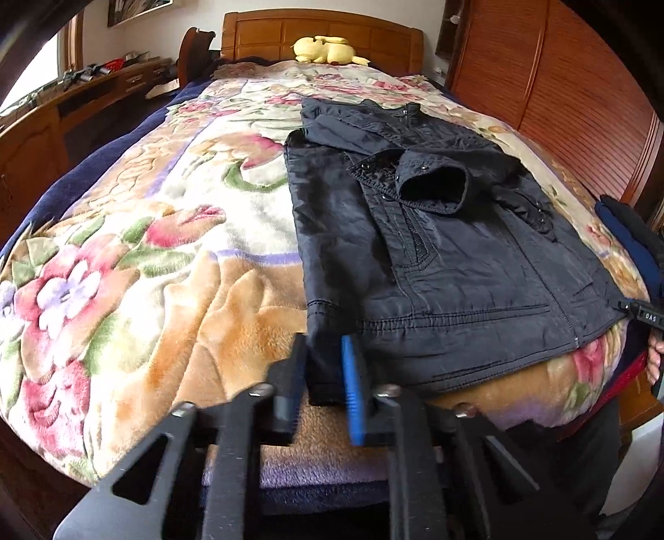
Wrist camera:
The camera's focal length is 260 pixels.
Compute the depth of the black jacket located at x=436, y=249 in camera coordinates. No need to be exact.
approx. 8 inches
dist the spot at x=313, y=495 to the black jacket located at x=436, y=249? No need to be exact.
approx. 8 inches
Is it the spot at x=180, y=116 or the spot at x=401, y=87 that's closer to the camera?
the spot at x=180, y=116
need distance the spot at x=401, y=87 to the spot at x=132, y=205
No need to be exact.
approx. 52 inches
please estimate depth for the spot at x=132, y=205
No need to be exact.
approx. 10 inches
